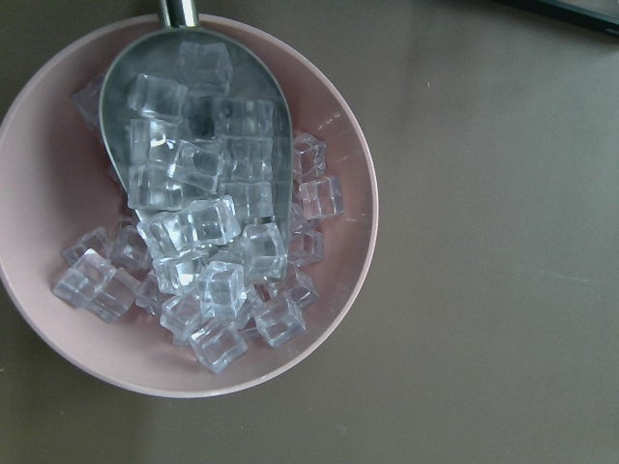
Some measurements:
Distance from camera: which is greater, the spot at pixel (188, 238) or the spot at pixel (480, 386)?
The spot at pixel (480, 386) is the farther one.

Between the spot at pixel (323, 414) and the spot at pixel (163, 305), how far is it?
Roughly 6.7 inches.

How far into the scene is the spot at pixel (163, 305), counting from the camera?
The camera is 10.0 inches from the spot at pixel (163, 305).

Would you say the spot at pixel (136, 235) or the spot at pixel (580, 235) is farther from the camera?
The spot at pixel (580, 235), I'd say.

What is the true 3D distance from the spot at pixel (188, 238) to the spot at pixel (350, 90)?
approx 6.8 inches

